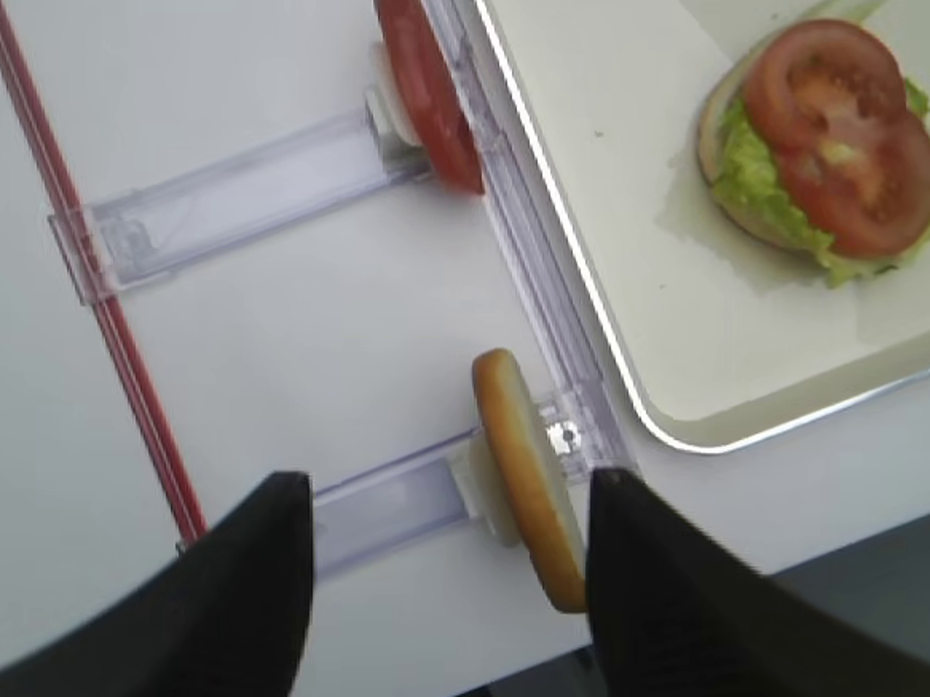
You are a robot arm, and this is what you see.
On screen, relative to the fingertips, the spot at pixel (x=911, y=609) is lower.
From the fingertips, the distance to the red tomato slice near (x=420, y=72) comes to 18.2 cm.
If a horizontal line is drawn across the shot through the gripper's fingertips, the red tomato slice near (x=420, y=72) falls above it.
